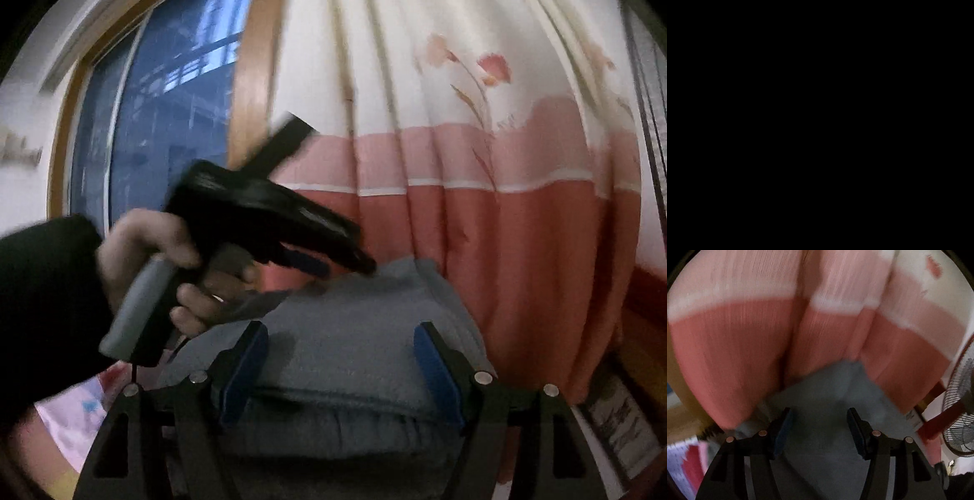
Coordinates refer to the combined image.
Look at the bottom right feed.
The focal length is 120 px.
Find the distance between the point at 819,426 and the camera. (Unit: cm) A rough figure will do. 12 centimetres from the camera.
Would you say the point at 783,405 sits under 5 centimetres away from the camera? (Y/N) N
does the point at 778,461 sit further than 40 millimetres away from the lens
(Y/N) Y
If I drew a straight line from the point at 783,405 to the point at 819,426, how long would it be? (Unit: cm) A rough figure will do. 5 centimetres
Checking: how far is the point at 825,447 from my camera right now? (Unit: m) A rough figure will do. 0.11 metres from the camera.
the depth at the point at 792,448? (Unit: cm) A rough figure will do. Maybe 10 centimetres.
